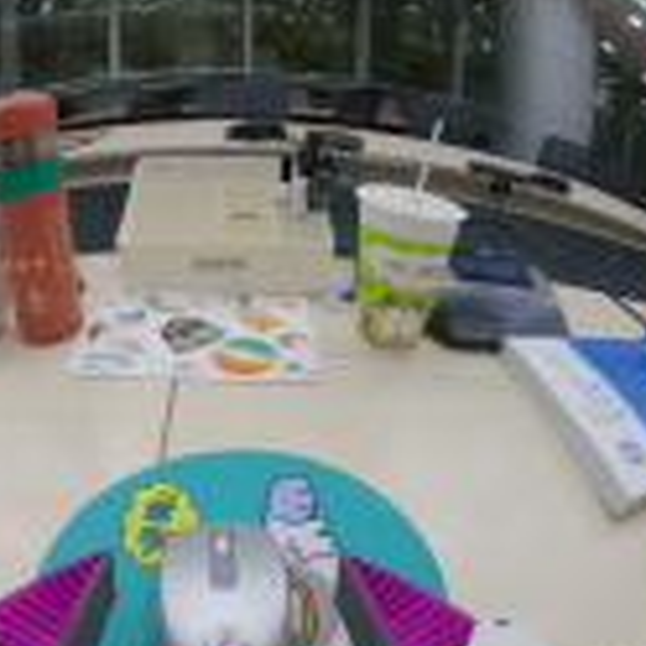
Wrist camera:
Query: Checking: how far is the spot at (49, 398) from my camera right now?
Result: ~29.8cm
Query: what depth is the spot at (523, 367) at
Result: ~40.0cm
Query: Give me the range from the camera to the spot at (492, 75).
Result: ~489.9cm
Query: Estimate depth: the spot at (205, 70).
Result: ~424.4cm
Query: How far off is the spot at (461, 356) from whoever took this picture?
Result: ~42.7cm
Query: Tell me how far into the scene the spot at (304, 523) sits, measured from the camera.
Result: ~23.9cm
Query: 100cm — is the spot at (174, 96) closer than that to the camera? Yes or no?
Result: no
Query: Give an estimate of the distance between the spot at (205, 70) and the spot at (49, 398).
Result: ~492.6cm
